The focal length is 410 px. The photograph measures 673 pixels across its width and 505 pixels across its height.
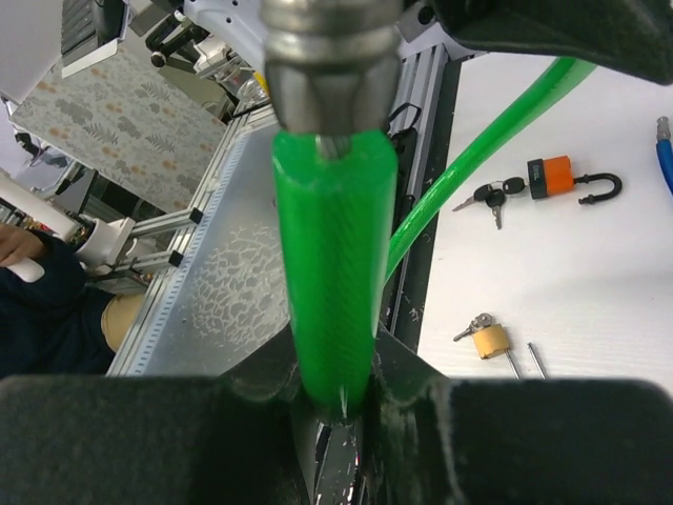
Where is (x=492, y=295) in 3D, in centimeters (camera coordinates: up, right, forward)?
(-4.0, 16.0, 43.2)

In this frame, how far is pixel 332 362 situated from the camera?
73 millimetres

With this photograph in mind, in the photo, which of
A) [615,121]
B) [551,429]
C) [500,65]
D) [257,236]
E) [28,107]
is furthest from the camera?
[28,107]

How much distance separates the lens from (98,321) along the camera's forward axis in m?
0.984

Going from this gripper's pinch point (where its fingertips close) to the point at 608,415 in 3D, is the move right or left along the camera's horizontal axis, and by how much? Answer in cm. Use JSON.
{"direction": "right", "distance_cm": 2.2}

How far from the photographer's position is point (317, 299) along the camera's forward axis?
62 mm

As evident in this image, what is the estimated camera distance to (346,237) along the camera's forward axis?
54 mm

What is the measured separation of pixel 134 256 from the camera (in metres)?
0.937

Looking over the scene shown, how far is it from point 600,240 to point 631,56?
368mm

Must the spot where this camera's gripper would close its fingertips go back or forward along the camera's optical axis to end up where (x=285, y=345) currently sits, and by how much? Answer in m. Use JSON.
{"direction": "back", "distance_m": 0.052}

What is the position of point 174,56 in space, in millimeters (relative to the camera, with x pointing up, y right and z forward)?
(700, -579, 1421)

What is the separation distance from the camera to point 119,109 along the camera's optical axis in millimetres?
2035

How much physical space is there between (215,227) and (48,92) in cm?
160.9

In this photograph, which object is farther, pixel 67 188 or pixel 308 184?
pixel 67 188

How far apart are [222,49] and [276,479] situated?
1453 mm

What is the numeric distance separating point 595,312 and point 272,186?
0.579 m

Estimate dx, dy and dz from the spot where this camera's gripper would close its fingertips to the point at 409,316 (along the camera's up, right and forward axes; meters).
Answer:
(-0.050, 0.082, 0.334)

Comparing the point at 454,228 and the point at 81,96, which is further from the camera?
the point at 81,96

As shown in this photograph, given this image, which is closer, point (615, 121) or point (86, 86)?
point (615, 121)

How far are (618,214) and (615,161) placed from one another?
0.068 m

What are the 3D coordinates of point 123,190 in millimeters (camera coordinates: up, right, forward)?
(399, -1306, 2464)

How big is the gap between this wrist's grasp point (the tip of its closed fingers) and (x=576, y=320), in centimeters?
31.4

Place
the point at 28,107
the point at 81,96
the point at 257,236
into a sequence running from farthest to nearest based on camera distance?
the point at 81,96 → the point at 28,107 → the point at 257,236

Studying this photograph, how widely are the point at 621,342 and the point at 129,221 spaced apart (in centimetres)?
101.9

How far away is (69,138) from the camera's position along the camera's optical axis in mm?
1866

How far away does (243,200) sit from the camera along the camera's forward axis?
2.695 feet

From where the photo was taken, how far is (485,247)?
46.5 centimetres
